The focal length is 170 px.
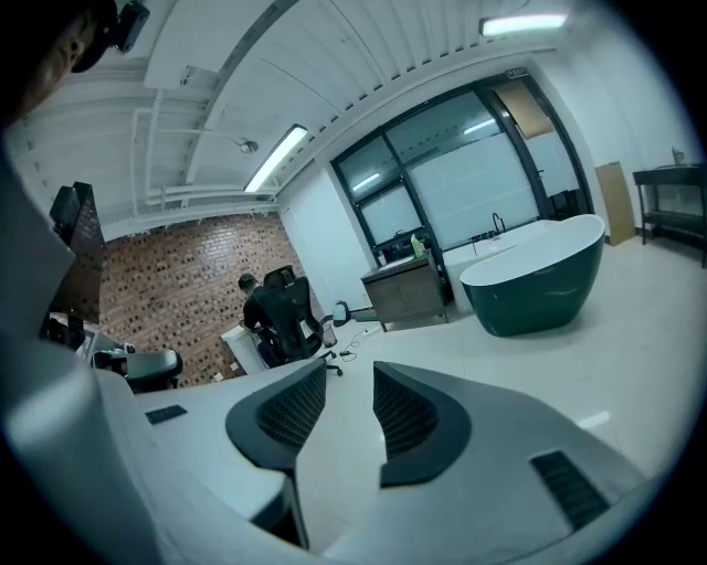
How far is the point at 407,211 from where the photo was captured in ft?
7.347

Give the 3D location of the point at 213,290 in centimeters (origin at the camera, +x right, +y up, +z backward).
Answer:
(-175.2, -14.1, -175.7)

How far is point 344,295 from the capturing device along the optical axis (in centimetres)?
285.5

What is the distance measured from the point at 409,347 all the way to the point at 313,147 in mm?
2924

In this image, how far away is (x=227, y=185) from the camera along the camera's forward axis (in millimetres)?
1897

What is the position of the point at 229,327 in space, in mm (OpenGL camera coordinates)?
(-1565, -608, -1804)

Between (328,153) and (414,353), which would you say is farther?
(328,153)

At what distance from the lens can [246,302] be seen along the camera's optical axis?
1395 mm

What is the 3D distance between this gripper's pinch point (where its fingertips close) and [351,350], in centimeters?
193.2

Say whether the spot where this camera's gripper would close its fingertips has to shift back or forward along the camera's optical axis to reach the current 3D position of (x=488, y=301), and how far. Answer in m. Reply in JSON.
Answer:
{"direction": "forward", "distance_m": 0.889}

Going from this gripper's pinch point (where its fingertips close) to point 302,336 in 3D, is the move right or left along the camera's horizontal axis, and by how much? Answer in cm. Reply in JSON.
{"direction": "left", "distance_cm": 42.8}

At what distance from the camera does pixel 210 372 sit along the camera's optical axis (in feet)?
4.752

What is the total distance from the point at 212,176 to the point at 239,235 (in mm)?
940

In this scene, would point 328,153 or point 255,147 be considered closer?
point 255,147

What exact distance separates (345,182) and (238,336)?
263.3 cm

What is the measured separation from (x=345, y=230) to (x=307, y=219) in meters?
0.754

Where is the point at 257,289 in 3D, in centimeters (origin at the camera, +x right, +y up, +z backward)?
(-84.7, -9.0, -138.5)

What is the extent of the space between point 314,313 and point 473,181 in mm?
3286

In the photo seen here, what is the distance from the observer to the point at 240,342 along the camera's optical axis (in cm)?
151.6

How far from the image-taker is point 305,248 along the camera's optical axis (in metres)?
2.922

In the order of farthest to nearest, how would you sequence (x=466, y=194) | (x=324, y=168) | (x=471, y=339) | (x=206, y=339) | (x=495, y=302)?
1. (x=324, y=168)
2. (x=466, y=194)
3. (x=206, y=339)
4. (x=471, y=339)
5. (x=495, y=302)

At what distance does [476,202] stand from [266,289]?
2.623 meters

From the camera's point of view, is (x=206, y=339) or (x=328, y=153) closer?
(x=206, y=339)

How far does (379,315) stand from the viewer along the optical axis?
1.911m

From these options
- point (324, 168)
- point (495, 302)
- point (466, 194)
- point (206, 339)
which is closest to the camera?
point (495, 302)

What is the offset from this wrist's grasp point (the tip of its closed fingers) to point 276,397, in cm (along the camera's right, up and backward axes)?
(-2.6, 0.2, 4.7)

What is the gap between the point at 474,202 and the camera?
1.785 m
